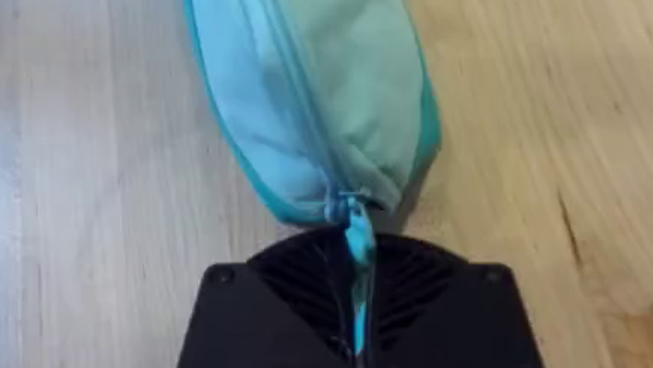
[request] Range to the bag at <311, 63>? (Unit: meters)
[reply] About 0.179 m
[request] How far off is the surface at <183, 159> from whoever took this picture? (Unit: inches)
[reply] About 9.7 in
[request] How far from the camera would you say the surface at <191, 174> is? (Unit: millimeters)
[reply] About 243 mm
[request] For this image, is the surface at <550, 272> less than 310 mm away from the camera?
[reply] Yes
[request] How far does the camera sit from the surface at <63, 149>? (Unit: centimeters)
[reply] About 25.6 cm
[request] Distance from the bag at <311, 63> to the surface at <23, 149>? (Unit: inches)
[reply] About 6.2 in
